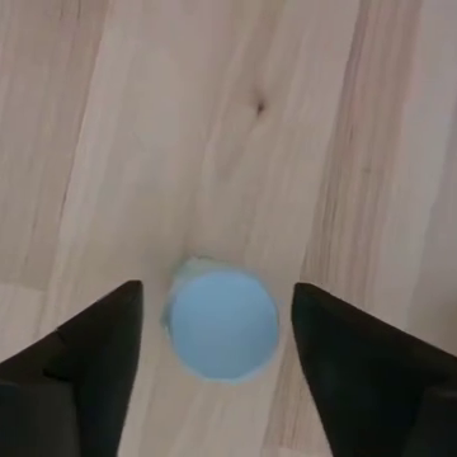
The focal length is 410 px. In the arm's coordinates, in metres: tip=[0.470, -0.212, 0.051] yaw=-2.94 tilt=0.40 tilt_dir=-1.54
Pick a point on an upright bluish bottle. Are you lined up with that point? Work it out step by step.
Upright bluish bottle: pixel (218, 319)
Spot straight below the gripper: (219, 304)
Gap right in the picture: about -0.002 m
Gap up in the picture: about -0.003 m
Picture right, in the arm's axes = (cos(yaw), sin(yaw)) = (cos(-2.94), sin(-2.94)) = (-0.980, -0.200)
Picture up, in the arm's axes = (-sin(yaw), cos(yaw)) = (0.200, -0.980)
Move = gap right * picture right + gap up * picture up = -0.002 * (-0.980, -0.200) + (-0.003) * (0.200, -0.980) = (0.001, 0.003) m
Target = tip + move = (0.470, -0.212) + (0.001, 0.003) = (0.471, -0.209) m
Distance to move = sqrt(0.001^2 + 0.003^2) = 0.003 m
Lined up (within 0.02 m)? 0.003 < 0.02, so yes
